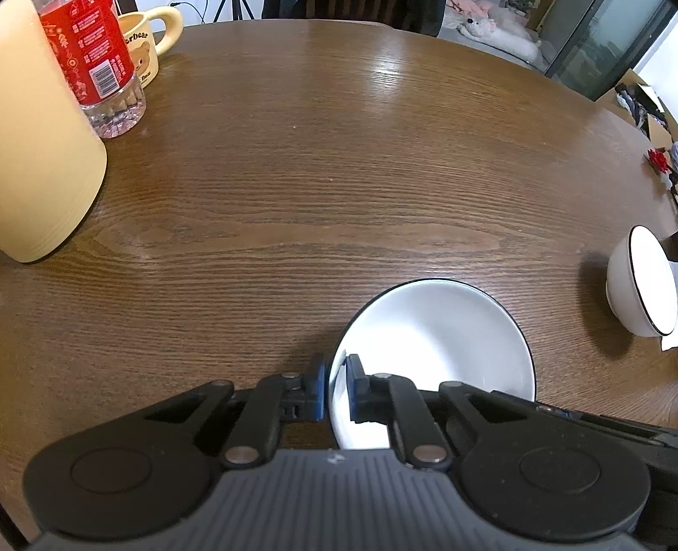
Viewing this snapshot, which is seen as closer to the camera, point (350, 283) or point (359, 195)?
point (350, 283)

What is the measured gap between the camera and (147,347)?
0.582ft

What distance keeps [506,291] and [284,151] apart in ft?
0.683

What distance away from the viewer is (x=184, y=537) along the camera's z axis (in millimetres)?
32

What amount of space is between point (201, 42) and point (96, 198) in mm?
247

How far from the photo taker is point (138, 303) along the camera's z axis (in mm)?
186

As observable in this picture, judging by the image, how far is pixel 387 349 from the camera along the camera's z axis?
16.5 cm

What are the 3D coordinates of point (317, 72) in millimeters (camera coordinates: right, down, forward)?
(-22, -213, 288)

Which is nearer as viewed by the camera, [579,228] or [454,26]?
[579,228]

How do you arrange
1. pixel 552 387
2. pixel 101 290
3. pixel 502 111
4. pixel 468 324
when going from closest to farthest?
pixel 468 324 < pixel 101 290 < pixel 552 387 < pixel 502 111

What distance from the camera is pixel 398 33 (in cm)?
34.8

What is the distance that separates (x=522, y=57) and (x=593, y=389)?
2755mm

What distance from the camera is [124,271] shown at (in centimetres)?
19.2

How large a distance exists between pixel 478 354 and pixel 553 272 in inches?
5.76

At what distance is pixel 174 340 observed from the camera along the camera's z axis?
182 millimetres

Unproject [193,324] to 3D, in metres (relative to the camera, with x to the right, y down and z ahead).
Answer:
(-0.093, 0.031, 0.188)

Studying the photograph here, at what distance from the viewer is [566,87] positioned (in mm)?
398

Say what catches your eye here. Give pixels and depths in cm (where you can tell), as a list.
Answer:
- white paper sheet (673, 339)
- cream mug (146, 47): 22.3 cm
- plate (441, 334): 16.9 cm
- clear plastic bottle (99, 63)
- pale yellow cylindrical container (39, 145)
